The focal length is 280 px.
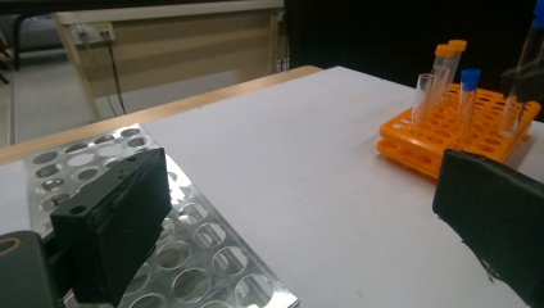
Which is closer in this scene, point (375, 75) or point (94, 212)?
point (94, 212)

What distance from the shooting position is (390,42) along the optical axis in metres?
1.221

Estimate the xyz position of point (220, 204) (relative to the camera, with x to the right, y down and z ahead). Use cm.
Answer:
(-5.5, 5.4, 29.7)

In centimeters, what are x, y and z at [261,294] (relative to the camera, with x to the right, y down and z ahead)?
(-0.5, 7.2, 14.2)

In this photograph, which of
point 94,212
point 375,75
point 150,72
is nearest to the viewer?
point 94,212

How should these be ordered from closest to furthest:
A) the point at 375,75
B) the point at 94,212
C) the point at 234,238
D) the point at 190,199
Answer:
the point at 94,212
the point at 234,238
the point at 190,199
the point at 375,75

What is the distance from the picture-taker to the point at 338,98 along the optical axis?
0.542 metres

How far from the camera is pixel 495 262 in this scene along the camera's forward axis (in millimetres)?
72

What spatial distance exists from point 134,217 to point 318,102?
48.5 centimetres

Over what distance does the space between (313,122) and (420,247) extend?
25.5 centimetres

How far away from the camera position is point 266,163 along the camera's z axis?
362 millimetres

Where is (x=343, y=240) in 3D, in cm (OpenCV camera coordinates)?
(6.7, 8.1, 26.0)

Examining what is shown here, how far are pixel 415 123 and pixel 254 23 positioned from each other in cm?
164.9

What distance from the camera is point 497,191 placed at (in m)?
0.071

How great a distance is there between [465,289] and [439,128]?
0.191m

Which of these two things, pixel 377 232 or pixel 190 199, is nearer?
pixel 190 199

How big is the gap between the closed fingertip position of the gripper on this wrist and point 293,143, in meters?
0.294

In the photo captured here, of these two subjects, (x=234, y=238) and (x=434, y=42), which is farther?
(x=434, y=42)

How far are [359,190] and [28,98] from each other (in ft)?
9.510

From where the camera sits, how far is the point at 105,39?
1326mm

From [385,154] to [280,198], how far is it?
0.153 meters

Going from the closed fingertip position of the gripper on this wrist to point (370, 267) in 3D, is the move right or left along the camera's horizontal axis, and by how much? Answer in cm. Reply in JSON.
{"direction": "right", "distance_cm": 7.4}

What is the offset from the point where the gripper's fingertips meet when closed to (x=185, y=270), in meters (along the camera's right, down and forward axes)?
(-0.058, 0.062, 0.042)

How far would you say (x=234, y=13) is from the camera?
1649 millimetres

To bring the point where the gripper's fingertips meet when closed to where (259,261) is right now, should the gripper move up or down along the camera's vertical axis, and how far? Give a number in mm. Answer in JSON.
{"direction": "down", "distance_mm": 59}

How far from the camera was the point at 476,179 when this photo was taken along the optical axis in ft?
0.252

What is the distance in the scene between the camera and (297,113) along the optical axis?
485mm
